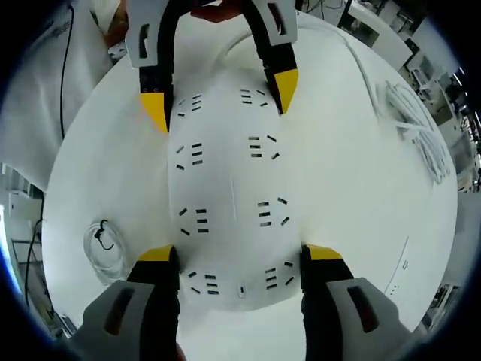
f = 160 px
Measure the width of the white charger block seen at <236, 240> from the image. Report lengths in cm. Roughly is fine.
8

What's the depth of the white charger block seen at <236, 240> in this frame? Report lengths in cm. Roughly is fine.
9

